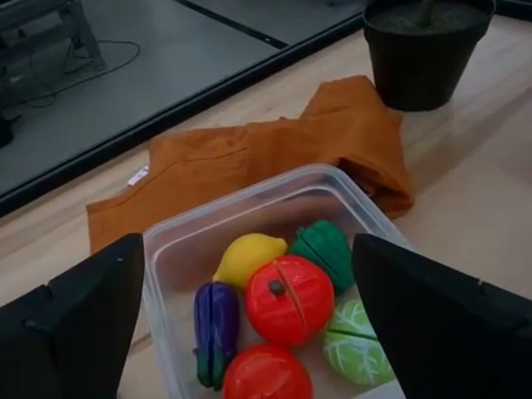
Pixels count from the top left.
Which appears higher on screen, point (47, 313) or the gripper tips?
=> the gripper tips
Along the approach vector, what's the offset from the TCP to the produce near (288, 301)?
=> about 11.1 centimetres
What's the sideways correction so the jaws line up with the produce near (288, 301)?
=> right by 3.6 centimetres
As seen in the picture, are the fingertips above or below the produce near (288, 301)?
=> above
